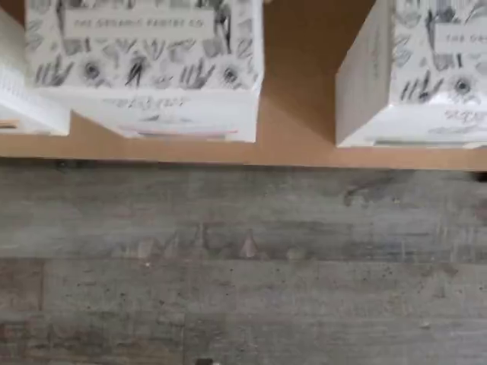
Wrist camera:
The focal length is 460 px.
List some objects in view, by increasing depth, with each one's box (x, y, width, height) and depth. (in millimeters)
1. white patterned box: [336, 0, 151, 148]; 229 mm
2. white patterned box: [27, 0, 237, 142]; 235 mm
3. white patterned box: [0, 8, 70, 127]; 335 mm

